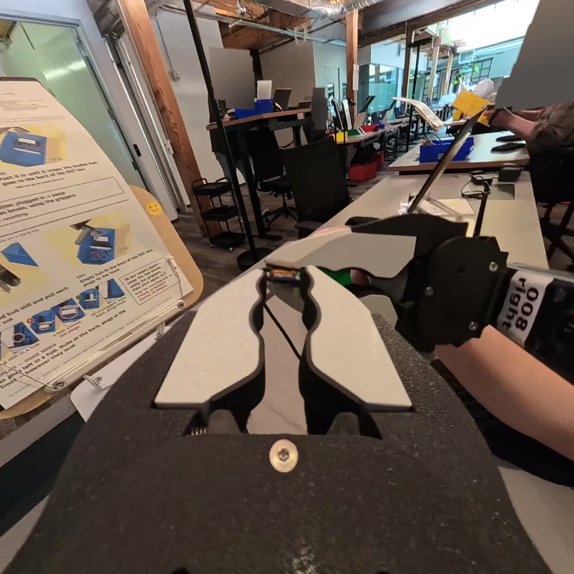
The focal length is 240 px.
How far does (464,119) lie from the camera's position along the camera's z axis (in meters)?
2.420

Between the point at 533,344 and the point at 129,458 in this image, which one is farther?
the point at 533,344

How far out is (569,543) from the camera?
23.9 centimetres

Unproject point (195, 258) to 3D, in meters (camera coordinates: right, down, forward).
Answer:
(-1.044, -0.324, 2.734)

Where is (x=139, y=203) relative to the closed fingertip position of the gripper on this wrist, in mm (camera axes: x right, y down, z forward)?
(-258, -138, 279)

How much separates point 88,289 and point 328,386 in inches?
16.90

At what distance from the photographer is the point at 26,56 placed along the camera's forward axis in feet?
10.592

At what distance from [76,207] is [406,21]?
7406 mm

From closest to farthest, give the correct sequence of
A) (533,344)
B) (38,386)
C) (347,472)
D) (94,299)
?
(347,472)
(533,344)
(38,386)
(94,299)

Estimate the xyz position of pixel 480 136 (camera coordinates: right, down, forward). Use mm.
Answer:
(1712, -1333, 2133)

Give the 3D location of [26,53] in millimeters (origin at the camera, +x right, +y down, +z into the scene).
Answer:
(-3457, -3101, 3192)

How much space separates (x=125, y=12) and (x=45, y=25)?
1.399 metres

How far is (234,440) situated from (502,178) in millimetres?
1763

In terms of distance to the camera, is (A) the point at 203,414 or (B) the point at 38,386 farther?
(B) the point at 38,386

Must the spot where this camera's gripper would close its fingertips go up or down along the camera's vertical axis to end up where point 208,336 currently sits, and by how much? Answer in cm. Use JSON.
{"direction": "down", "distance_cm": 2.5}

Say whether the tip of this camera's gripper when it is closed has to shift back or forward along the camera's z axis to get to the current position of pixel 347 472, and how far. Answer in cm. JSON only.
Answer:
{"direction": "back", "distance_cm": 9.7}

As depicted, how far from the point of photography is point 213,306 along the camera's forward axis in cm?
9.6

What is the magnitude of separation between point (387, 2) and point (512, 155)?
18.293ft

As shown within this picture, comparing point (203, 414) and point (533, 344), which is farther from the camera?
point (533, 344)

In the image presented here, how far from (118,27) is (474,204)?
15.474 feet

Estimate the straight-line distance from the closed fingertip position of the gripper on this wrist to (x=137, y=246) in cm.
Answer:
37.5

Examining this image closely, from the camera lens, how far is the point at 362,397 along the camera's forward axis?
65 millimetres

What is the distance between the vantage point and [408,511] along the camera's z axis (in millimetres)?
42

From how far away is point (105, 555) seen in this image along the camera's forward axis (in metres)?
0.037

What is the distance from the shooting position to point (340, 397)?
6.5cm

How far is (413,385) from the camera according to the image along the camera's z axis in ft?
0.223

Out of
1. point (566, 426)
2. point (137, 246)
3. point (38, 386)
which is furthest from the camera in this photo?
point (137, 246)
